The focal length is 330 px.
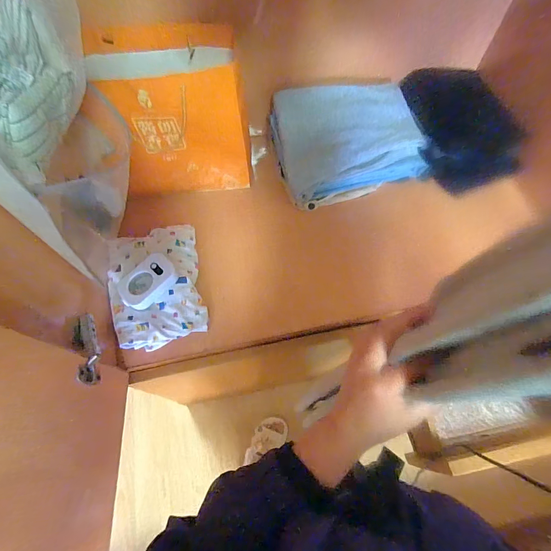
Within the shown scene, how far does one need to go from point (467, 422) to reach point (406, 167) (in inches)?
24.11

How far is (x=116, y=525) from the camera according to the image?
103.8 cm

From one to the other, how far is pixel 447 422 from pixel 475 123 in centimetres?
70.4

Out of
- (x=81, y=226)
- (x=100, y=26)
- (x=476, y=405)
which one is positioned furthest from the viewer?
(x=476, y=405)

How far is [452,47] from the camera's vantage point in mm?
789

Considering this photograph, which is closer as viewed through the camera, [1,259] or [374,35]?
[1,259]

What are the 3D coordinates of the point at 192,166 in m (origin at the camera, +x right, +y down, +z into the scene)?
(-0.186, -0.244, 0.738)

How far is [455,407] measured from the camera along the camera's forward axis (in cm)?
80.3

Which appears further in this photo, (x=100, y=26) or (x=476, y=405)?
(x=476, y=405)

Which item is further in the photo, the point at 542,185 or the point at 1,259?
the point at 542,185

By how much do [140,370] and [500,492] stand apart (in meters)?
0.88

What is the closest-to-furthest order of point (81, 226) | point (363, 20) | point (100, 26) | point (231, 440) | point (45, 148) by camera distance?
point (45, 148) → point (81, 226) → point (100, 26) → point (363, 20) → point (231, 440)

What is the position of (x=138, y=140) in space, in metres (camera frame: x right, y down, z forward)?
(-0.271, -0.268, 0.655)

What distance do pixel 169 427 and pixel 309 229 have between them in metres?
0.89

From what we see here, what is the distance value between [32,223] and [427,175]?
759 millimetres

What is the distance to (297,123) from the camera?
70.3cm

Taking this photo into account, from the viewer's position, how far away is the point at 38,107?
37.0 cm

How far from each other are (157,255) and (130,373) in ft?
0.76

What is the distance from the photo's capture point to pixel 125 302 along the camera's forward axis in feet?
2.06

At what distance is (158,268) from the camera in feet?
2.11

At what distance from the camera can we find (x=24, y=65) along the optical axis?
36.3 cm

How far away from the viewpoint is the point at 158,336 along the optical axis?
61.5cm

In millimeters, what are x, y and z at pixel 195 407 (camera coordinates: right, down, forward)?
(-287, 473, 1184)
